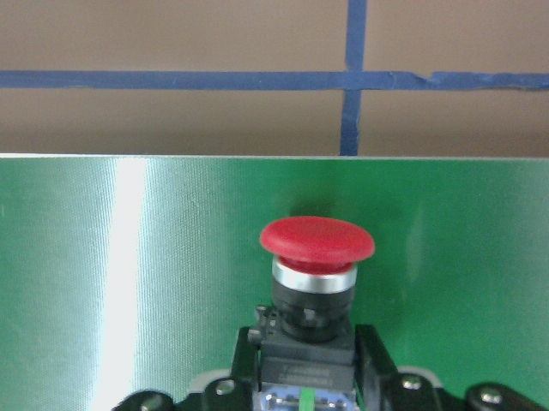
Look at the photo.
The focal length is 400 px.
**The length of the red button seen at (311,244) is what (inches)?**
1.7

